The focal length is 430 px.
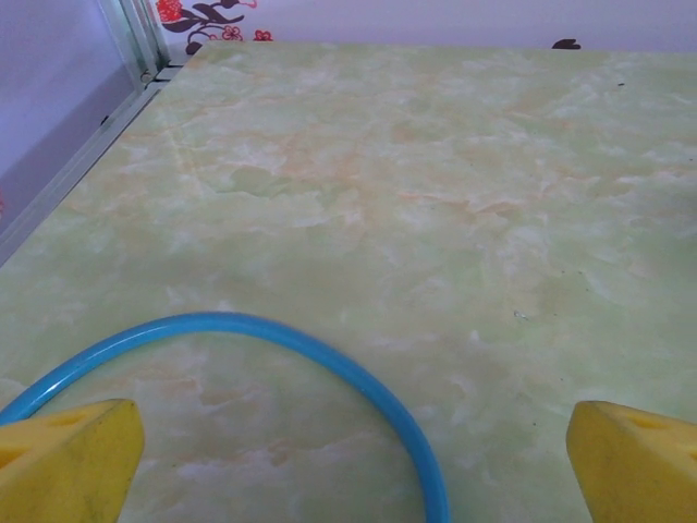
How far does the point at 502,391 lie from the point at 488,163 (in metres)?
0.153

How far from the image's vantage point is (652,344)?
182 millimetres

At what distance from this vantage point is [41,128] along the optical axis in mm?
337

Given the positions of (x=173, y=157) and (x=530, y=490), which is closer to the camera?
(x=530, y=490)

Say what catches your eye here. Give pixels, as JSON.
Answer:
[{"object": "blue cable", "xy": [327, 353]}]

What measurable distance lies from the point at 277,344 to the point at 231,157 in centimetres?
15.2

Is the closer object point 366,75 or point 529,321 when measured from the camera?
point 529,321

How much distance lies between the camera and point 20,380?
0.183 m

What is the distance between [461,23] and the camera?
1.274 feet

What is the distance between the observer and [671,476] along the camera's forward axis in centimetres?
6.6

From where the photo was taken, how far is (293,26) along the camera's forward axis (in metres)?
0.411

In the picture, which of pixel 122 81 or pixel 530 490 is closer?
pixel 530 490

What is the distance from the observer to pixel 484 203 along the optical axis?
9.71 inches

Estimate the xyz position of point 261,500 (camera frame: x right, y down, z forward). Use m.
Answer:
(-0.030, 0.084, 0.149)

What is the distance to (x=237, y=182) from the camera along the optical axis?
269 mm

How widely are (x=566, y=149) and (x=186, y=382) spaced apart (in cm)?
26.4

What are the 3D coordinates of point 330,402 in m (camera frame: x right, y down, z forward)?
(-0.007, 0.057, 0.171)

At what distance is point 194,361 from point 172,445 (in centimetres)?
3.6
